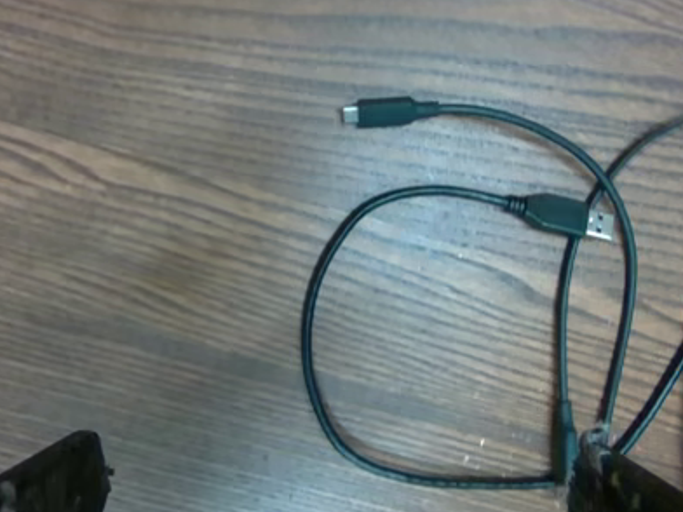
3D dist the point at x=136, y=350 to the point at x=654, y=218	9.6 in
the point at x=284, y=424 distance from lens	10.0 in
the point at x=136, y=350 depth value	9.7 in
